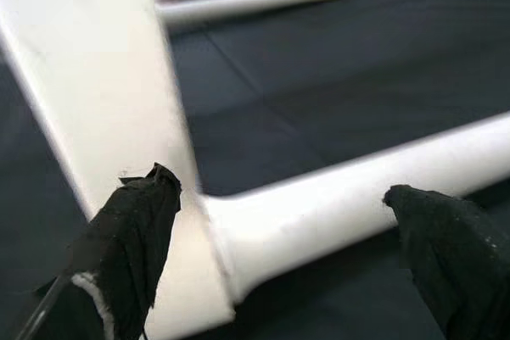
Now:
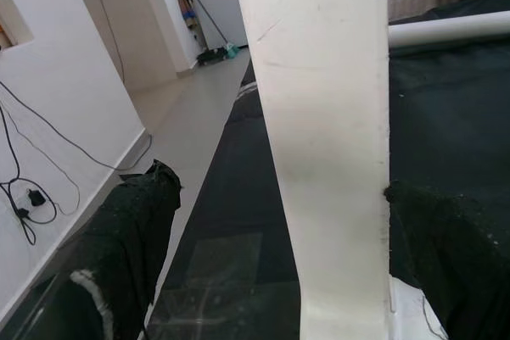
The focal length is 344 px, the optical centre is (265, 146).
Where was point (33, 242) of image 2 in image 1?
out of view
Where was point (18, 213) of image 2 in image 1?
out of view
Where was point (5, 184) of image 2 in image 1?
out of view
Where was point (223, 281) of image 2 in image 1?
out of view
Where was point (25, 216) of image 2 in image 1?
out of view
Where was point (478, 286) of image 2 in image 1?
on the gripper
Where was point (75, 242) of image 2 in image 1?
on the gripper
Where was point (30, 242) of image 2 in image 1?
out of view
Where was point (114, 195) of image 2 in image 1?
on the gripper
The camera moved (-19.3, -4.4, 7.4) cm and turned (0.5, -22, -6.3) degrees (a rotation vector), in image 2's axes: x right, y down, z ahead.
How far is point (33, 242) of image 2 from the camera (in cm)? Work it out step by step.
Same point in image 1: out of view, so can't triangulate
Depth by eye: about 119.7 cm
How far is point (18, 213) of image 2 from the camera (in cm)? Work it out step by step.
Same point in image 1: out of view, so can't triangulate
Depth by eye: about 115.4 cm
